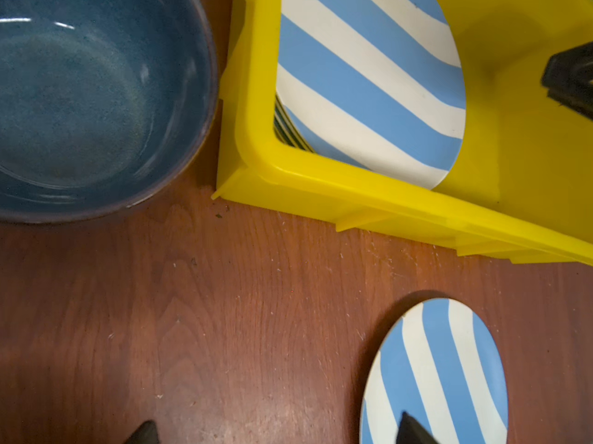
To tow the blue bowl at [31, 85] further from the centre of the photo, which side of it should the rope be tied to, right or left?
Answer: Left
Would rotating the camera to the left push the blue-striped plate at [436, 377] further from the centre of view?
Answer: Yes
